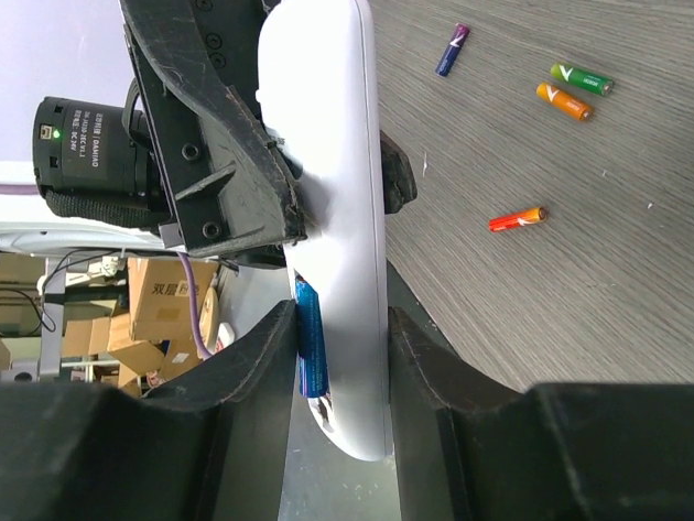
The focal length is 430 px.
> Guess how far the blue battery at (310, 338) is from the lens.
5.2 inches
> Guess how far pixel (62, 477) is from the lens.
1.3 inches
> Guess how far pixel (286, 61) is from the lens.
3.9 inches
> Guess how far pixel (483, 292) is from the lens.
13.3 inches
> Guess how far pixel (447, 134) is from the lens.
15.0 inches
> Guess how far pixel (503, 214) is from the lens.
12.8 inches
